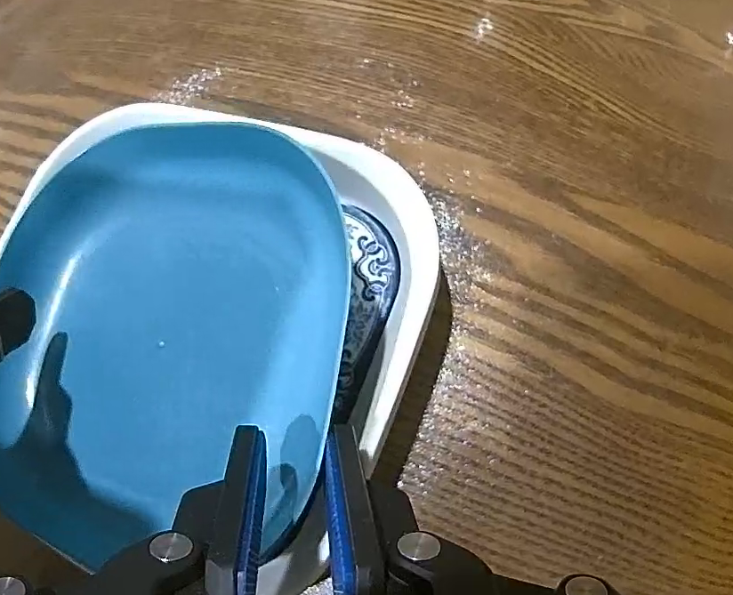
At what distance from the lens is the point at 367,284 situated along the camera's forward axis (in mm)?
159

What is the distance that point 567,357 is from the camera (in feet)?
0.539

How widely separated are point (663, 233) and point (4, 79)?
0.331 m

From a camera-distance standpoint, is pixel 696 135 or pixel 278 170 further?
pixel 696 135

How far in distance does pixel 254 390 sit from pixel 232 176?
6.4cm

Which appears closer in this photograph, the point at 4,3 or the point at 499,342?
the point at 499,342

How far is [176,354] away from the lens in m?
0.147

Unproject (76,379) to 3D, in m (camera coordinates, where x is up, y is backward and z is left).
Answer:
(-0.025, -0.149, 0.088)

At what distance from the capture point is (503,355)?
16.6 centimetres

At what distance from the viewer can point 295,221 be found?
150 mm

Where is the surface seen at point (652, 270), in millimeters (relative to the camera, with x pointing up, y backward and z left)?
(9, -172, -100)

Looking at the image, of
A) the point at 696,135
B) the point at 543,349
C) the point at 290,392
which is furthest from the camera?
the point at 696,135

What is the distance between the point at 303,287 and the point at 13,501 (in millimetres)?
106

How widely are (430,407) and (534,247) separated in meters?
0.064

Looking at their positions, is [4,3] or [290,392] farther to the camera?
[4,3]

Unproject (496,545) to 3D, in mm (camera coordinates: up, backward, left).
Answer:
(-72, -146, -40)

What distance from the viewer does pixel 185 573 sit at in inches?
2.79

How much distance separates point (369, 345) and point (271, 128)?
0.220 feet

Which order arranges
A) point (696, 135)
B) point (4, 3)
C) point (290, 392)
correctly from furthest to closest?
1. point (4, 3)
2. point (696, 135)
3. point (290, 392)

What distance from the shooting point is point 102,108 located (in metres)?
0.220

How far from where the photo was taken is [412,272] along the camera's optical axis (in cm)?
14.8

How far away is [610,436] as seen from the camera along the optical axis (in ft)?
0.507
